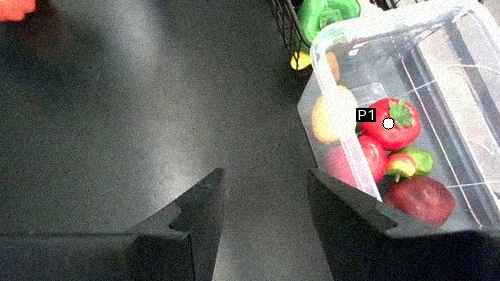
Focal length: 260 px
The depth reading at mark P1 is 31 cm.
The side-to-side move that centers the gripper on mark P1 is 16 cm to the right.
